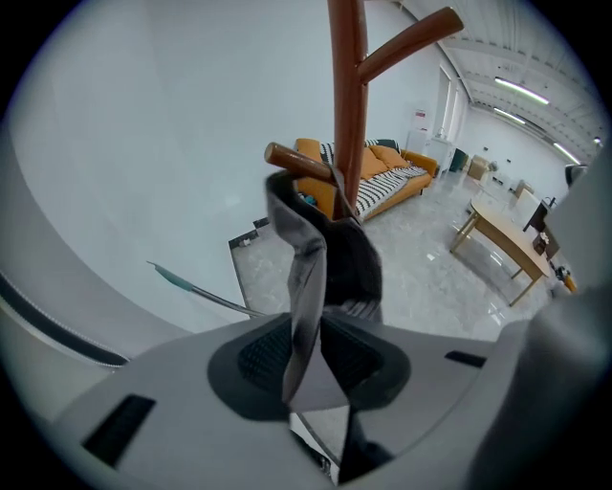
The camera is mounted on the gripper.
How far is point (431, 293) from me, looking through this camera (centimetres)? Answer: 83.4 centimetres
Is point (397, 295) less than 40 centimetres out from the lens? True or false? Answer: false
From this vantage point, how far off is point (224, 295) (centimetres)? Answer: 54.1 centimetres
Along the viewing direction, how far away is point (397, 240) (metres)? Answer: 1.182 metres
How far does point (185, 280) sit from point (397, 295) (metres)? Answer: 1.113 metres
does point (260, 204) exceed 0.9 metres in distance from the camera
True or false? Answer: true
